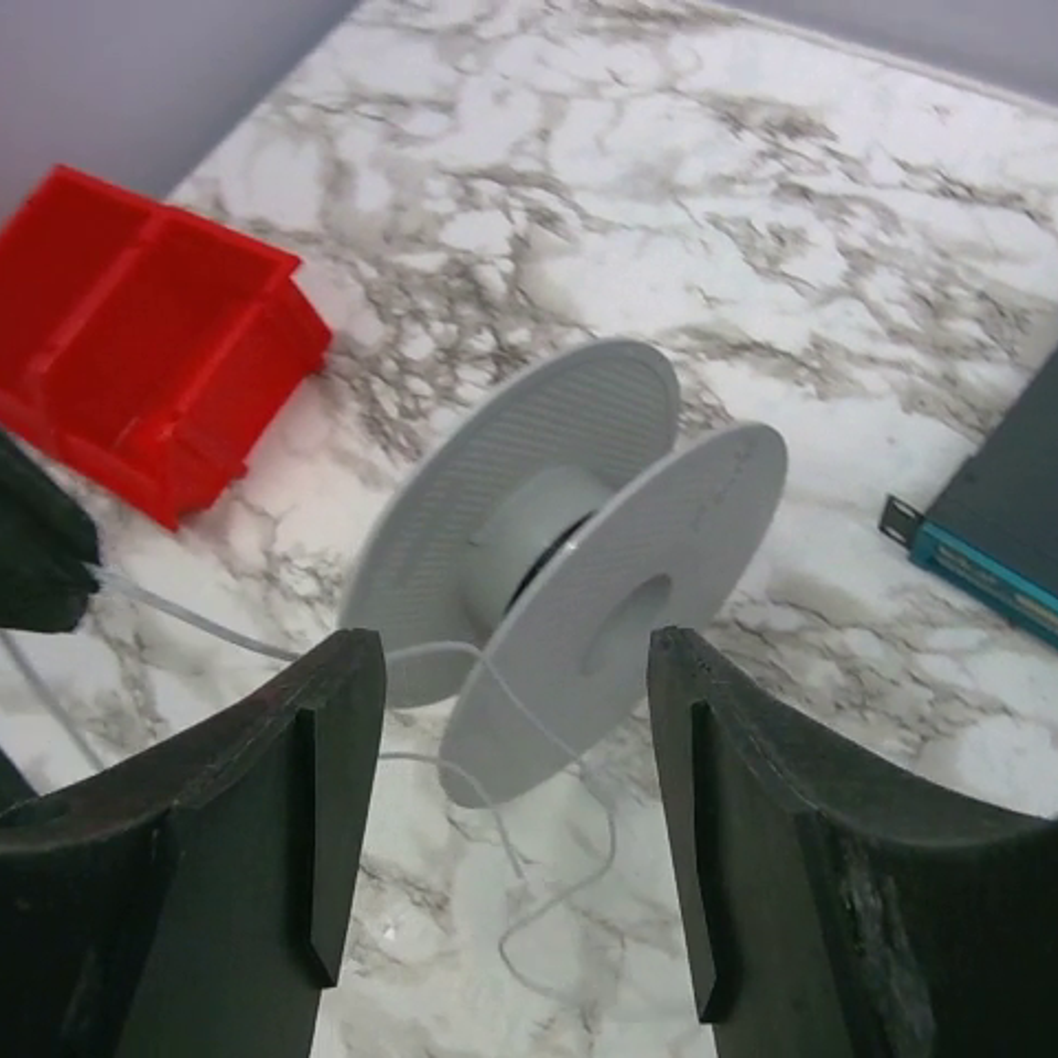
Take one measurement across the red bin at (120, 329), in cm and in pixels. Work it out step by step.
Actual size ≈ 18.0 cm
Edges: (46, 450), (208, 224)
Apparent size = sqrt((208 - 46)^2 + (450 - 224)^2) = 278 px
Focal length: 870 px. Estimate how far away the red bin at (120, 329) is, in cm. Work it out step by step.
Distance = focal length * actual size / apparent size = 870 * 18.0 / 278 = 56.3 cm
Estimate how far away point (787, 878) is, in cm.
6.7
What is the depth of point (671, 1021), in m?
0.39
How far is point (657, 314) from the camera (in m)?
0.54
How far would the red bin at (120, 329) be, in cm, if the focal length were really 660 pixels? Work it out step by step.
Distance = focal length * actual size / apparent size = 660 * 18.0 / 278 = 42.7 cm
